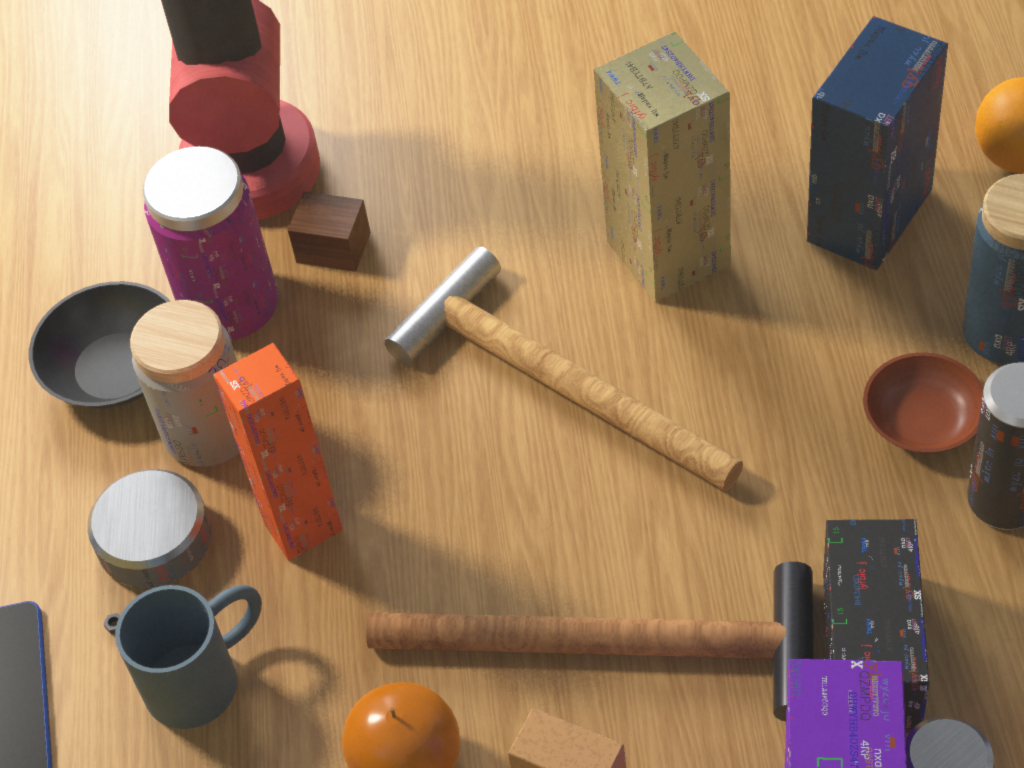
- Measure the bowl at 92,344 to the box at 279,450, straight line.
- Approx. 1 foot
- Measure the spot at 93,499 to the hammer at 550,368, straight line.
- Approx. 1 foot
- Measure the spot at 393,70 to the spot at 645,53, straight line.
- Approx. 1 foot
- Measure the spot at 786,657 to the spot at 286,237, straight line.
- Approx. 2 feet
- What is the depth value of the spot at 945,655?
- Approx. 5 feet
